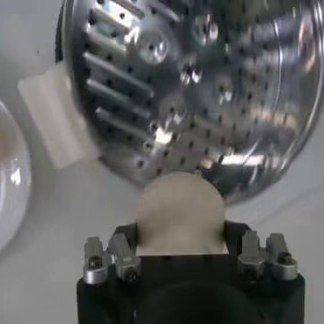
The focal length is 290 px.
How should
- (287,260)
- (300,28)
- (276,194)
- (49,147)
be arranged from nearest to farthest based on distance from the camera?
(287,260) < (49,147) < (300,28) < (276,194)

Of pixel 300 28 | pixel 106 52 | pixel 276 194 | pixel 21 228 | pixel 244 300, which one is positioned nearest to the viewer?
pixel 244 300

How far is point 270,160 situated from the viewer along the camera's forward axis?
0.34 meters

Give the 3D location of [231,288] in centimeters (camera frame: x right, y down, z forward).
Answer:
(3.4, 6.2, 13.9)

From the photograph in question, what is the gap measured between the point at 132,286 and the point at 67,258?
37.2 cm

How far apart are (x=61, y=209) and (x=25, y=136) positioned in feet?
0.41

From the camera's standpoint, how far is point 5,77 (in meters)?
0.41

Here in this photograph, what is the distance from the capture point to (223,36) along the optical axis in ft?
1.17

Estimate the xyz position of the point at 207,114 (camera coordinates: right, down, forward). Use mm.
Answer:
(58, -60, 365)

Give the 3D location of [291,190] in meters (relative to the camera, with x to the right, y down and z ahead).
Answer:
(0.293, 0.064, 0.638)

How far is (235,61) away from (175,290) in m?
0.31

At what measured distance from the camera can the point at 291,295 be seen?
5.36 inches

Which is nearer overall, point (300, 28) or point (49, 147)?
point (49, 147)

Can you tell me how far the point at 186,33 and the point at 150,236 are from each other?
0.24 m

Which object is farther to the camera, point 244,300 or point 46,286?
point 46,286

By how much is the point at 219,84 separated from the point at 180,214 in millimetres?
202

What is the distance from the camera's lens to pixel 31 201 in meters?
0.45

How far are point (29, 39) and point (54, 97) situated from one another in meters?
0.22

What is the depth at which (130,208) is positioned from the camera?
0.51m

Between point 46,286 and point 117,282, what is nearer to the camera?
point 117,282

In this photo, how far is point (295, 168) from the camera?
0.63 m

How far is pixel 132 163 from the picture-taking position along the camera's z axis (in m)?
0.33

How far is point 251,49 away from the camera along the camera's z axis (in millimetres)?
375
